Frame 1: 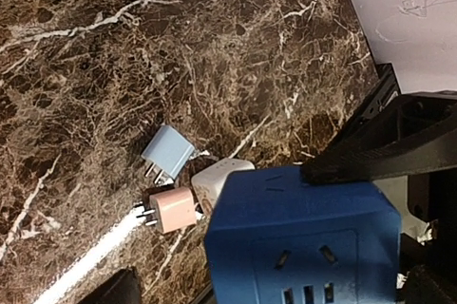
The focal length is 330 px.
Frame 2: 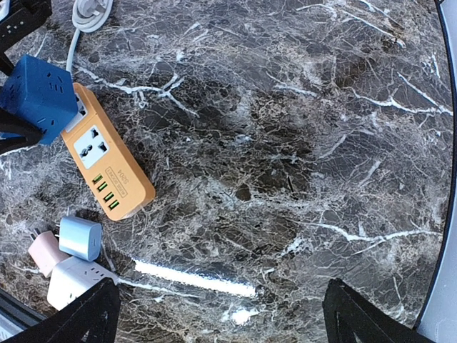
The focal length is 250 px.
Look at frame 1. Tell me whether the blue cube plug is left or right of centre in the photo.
right
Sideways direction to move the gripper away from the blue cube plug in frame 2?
right
